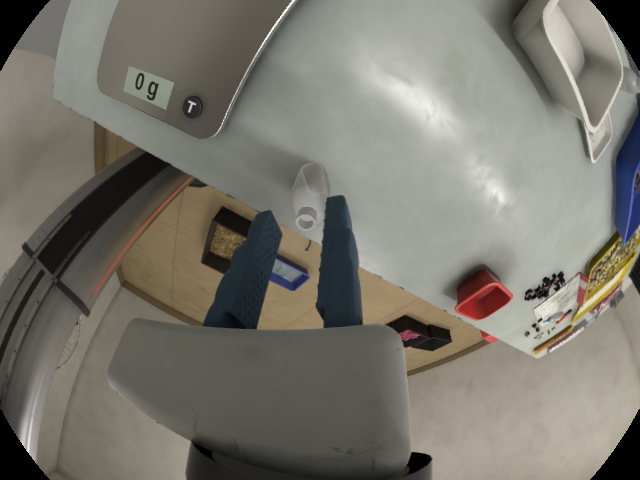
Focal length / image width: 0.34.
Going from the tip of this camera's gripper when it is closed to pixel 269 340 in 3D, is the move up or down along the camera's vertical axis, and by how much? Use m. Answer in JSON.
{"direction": "down", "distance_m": 0.046}

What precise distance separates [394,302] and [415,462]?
1.721 m

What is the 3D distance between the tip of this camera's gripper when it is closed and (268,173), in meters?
0.076

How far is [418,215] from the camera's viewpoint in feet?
0.635

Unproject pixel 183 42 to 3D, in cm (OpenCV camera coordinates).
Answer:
(-9.6, -13.9, 8.6)

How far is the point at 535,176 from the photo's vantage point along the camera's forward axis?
5.58 inches

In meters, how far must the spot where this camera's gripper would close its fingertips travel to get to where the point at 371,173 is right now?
0.063

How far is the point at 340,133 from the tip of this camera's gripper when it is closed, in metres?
0.065

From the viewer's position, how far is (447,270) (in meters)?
0.242

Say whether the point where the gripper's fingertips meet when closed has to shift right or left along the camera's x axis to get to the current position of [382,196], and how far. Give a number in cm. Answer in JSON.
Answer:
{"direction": "right", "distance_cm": 4.9}

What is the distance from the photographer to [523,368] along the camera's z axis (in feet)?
4.939

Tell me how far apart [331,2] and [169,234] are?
163.6cm

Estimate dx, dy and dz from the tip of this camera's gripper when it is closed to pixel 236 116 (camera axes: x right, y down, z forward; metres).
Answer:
(-0.072, -0.080, 0.008)

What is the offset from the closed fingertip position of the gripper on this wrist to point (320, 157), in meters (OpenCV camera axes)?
(-0.006, -0.048, 0.030)

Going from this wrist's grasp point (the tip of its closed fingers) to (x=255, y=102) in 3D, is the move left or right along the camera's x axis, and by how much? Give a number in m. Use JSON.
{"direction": "left", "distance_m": 0.055}

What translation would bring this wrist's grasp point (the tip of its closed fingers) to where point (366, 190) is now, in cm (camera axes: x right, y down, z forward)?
(3.4, -2.5, 4.6)

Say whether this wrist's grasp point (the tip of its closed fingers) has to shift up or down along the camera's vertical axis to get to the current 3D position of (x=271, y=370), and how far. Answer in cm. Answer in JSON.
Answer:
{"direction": "down", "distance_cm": 5.1}

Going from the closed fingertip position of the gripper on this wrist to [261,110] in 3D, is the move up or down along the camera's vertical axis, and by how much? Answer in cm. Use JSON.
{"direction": "up", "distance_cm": 8.1}

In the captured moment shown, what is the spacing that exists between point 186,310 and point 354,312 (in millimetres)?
2692

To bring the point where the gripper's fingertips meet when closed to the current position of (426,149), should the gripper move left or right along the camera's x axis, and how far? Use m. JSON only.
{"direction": "right", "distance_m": 0.080}
